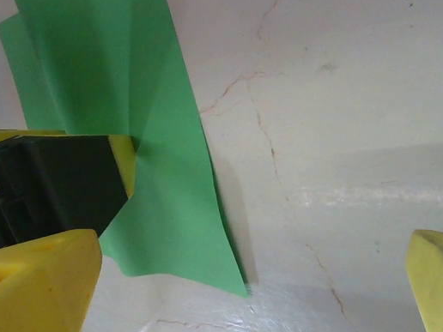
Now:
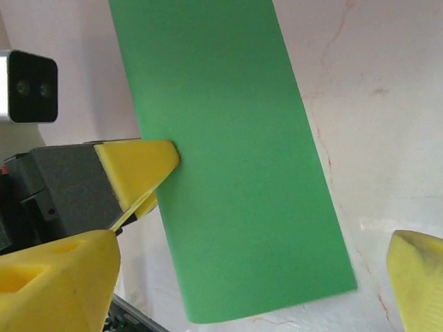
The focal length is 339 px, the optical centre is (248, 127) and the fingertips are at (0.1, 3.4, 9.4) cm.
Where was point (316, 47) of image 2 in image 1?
[250, 18]
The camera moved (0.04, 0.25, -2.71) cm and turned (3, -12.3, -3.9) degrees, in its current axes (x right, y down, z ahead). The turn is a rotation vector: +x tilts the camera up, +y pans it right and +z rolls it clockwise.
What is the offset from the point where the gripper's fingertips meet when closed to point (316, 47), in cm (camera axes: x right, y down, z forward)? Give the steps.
Match in image 1: (250, 18)
Lens distortion: small
With the camera's turn undone = (250, 18) rotated by (-3, 12.3, 3.9) degrees = (330, 38)
Disparity in x = 330 - 316 = 14 px
Pixels from centre = 330 - 248 = 82 px
Depth = (focal length * move right - pixels from centre * move ahead) / disparity = (339 * 0.04 - 82 * (-2.71)) / 14 = (13.56 - (-222.22)) / 14 = 235.78 / 14 = 16.8 cm
Right of the camera = (x - centre x) * depth / focal length = (316 - 248) * 16.8 / 339 = 3.4 cm
Down from the camera = (y - centre y) * depth / focal length = (47 - 127) * 16.8 / 339 = -4.0 cm
Offset = (right, down, depth) - fingertips = (3.4, -4.0, 16.8) - (0.1, 3.4, 9.4) = (3.3, -7.4, 7.4) cm
Is that point where the fingertips would close? no
